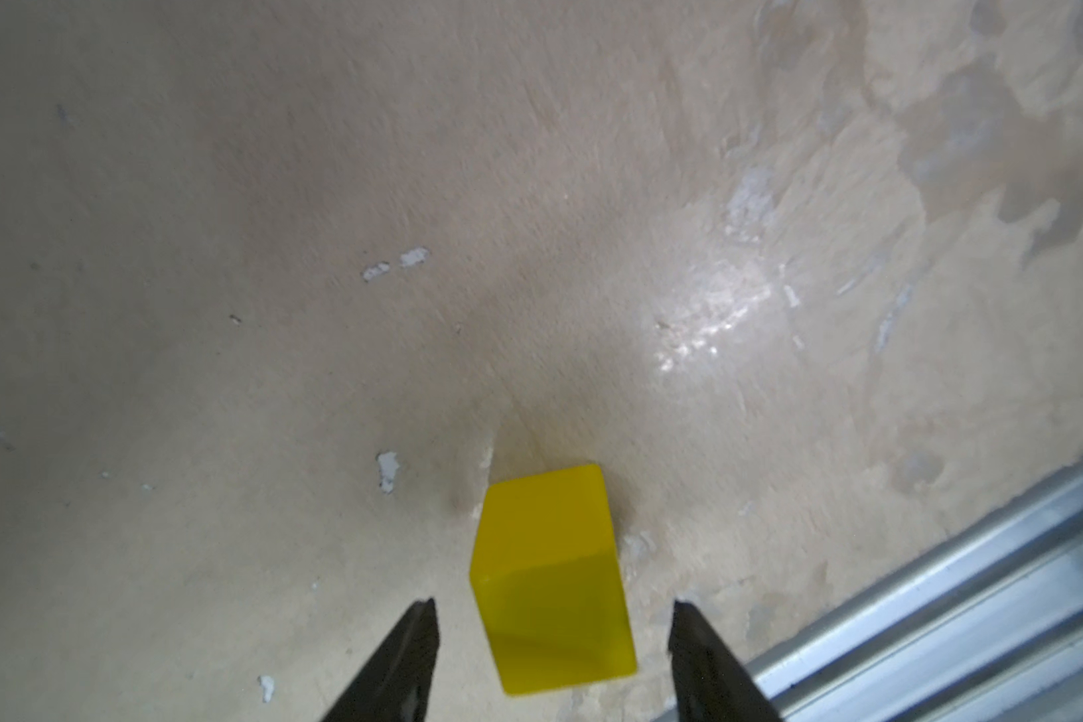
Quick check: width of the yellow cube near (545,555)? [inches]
1.1 in
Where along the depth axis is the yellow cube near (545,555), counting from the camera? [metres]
0.088 m
